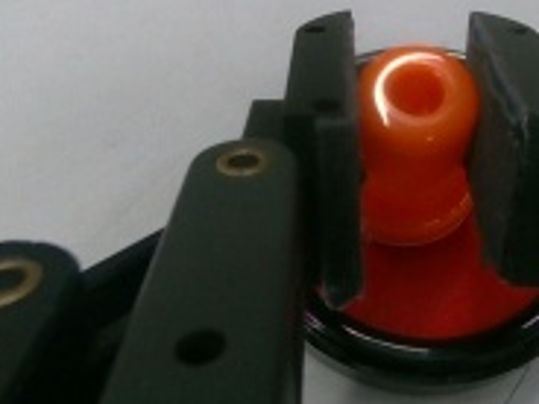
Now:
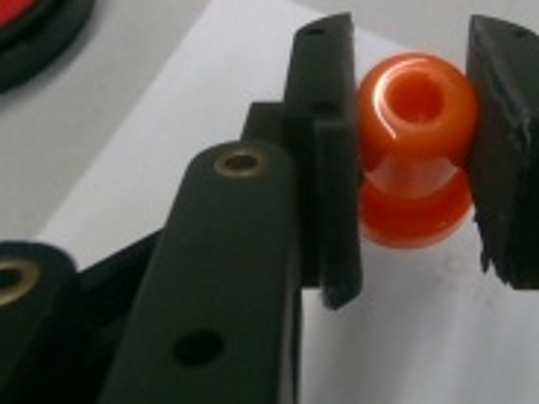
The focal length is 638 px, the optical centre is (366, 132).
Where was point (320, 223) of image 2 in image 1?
on the gripper
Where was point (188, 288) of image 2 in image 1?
on the gripper
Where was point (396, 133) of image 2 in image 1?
moved
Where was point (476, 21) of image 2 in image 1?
on the gripper
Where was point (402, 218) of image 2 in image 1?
moved
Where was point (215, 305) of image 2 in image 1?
on the gripper
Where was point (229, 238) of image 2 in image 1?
on the gripper
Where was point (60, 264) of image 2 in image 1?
on the gripper
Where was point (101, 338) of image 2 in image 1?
on the gripper
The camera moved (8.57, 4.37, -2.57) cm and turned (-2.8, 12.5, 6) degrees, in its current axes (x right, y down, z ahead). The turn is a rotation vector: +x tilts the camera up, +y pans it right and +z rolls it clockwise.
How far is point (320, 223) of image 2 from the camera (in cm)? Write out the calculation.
Match in image 1: it moves with the camera, so can't triangulate
Depth ≈ 8.3 cm
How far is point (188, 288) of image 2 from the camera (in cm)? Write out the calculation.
Match in image 1: it moves with the camera, so can't triangulate
Depth ≈ 5.8 cm
